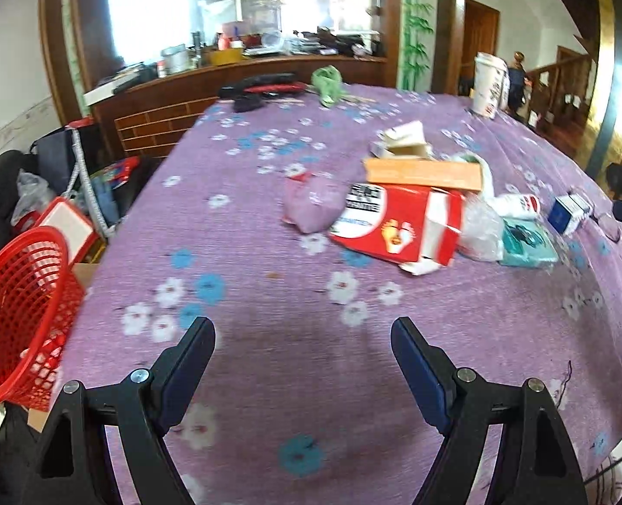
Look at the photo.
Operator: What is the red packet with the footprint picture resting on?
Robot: It is resting on the flowered purple cloth.
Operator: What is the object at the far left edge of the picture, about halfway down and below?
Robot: A red plastic basket with holes
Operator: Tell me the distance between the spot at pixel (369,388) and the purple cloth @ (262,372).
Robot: approx. 6.3 centimetres
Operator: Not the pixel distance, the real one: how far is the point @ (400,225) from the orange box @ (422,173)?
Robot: approx. 5.3 centimetres
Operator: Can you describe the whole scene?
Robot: A large surface covered with a purple cloth patterned in white and blue flowers fills most of the view, with packets, a plastic bag and other small items gathered toward the right of centre. Two dark gripper fingers reach in from the bottom. Behind are a cluttered wooden ledge with a brick pattern and a wooden stair railing, and a red basket sits at the left.
